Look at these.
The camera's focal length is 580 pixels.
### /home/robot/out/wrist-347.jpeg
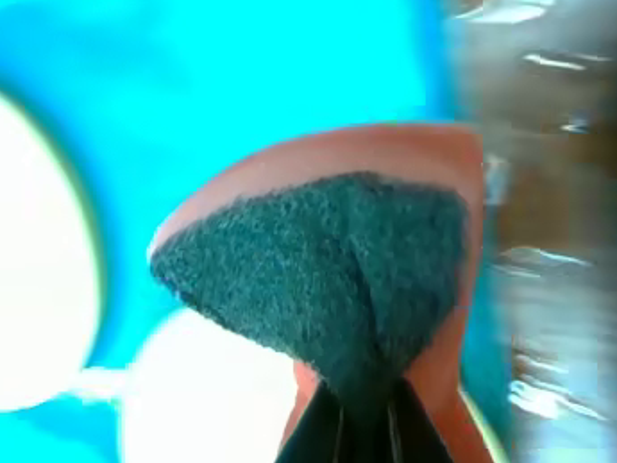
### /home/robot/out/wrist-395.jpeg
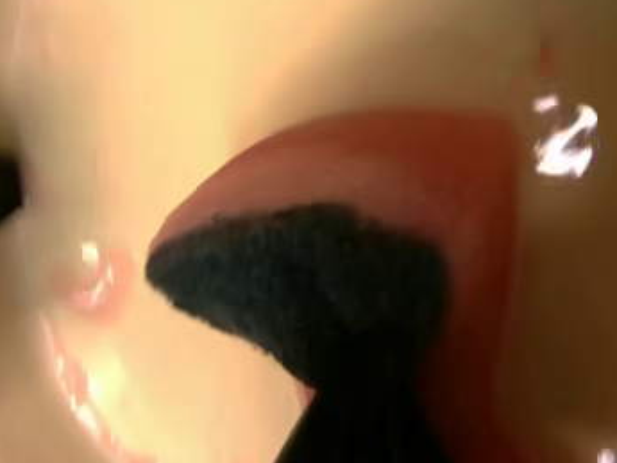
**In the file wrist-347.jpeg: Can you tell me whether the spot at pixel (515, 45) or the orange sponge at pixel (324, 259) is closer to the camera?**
It looks like the orange sponge at pixel (324, 259) is nearer.

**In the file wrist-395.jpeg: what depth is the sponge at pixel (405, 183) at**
That's 8.9 cm.

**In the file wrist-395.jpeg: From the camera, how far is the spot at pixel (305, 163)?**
9.9 cm or so.

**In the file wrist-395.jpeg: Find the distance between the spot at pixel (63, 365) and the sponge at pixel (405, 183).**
The distance is about 11.1 cm.

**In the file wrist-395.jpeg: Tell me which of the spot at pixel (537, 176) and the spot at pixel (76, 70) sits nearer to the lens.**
It looks like the spot at pixel (537, 176) is nearer.

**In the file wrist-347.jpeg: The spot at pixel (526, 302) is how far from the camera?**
About 22.1 cm from the camera.

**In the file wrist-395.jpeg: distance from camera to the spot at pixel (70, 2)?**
Maybe 12.0 cm.

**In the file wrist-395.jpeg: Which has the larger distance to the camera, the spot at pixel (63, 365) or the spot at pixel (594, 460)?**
It's the spot at pixel (63, 365).

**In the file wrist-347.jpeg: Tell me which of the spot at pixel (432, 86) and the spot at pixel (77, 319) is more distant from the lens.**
Probably the spot at pixel (77, 319).

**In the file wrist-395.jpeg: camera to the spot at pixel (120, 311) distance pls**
It's 14.0 cm away.

